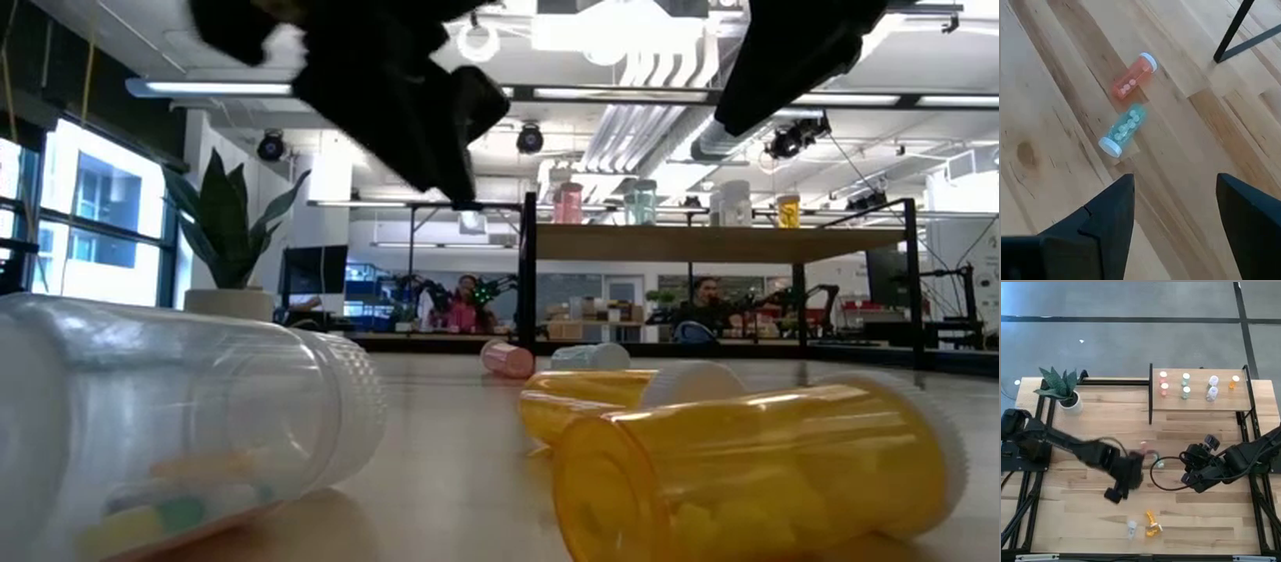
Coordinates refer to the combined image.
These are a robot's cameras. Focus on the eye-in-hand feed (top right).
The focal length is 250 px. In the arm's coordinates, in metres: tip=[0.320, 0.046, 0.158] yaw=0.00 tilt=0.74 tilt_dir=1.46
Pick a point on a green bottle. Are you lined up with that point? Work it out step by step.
Green bottle: at (1122, 130)
Where the gripper would land if it went straight down: (1150, 216)
Offset right in the image ≈ -0.033 m
Offset up in the image ≈ 0.091 m
Image right, in the arm's axes = (cos(yaw), sin(yaw)) = (cos(0.00), sin(0.00)) = (1.000, 0.000)
Image up, in the arm's axes = (-sin(yaw), cos(yaw)) = (0.000, 1.000)
Move = offset right × image right + offset up × image up = -0.033 × (1.000, 0.000) + 0.091 × (0.000, 1.000) = (-0.033, 0.091) m
Target = tip + move = (0.320, 0.046) + (-0.033, 0.091) = (0.287, 0.137) m
Distance to move = √((-0.033)² + 0.091²) = 0.097 m
Lined up (within 0.02 m)? 0.097 ≥ 0.02, so no
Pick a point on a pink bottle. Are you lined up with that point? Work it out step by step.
Pink bottle: at (1132, 76)
Where the gripper would land if it went straight down: (1150, 216)
Offset right in the image ≈ -0.025 m
Offset up in the image ≈ 0.170 m
Image right, in the arm's axes = (cos(yaw), sin(yaw)) = (cos(0.00), sin(0.00)) = (1.000, 0.000)
Image up, in the arm's axes = (-sin(yaw), cos(yaw)) = (0.000, 1.000)
Move = offset right × image right + offset up × image up = -0.025 × (1.000, 0.000) + 0.170 × (0.000, 1.000) = (-0.025, 0.170) m
Target = tip + move = (0.320, 0.046) + (-0.025, 0.170) = (0.295, 0.216) m
Distance to move = √((-0.025)² + 0.170²) = 0.172 m
Lined up (within 0.02 m)? 0.172 ≥ 0.02, so no
